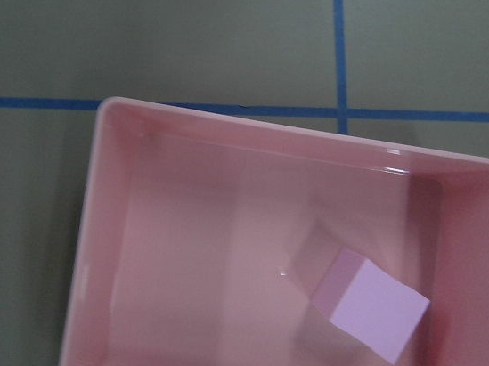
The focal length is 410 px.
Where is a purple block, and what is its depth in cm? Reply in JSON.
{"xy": [358, 296], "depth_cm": 35.9}
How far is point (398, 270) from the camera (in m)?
0.406
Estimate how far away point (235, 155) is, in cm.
41.3
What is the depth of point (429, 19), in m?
0.433
